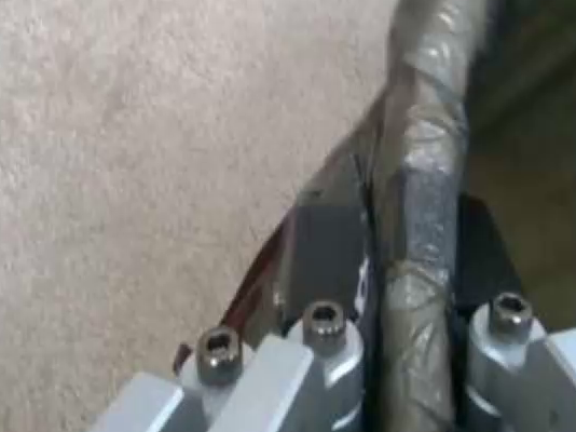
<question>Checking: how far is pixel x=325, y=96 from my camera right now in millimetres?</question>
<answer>414 mm or so.</answer>
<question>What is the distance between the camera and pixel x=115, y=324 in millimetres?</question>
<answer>275 mm from the camera.</answer>
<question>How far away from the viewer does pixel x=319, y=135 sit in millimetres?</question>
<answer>Roughly 399 mm from the viewpoint.</answer>
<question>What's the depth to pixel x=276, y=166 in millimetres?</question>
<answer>About 368 mm.</answer>
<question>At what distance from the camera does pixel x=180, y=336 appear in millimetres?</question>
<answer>Depth: 295 mm.</answer>
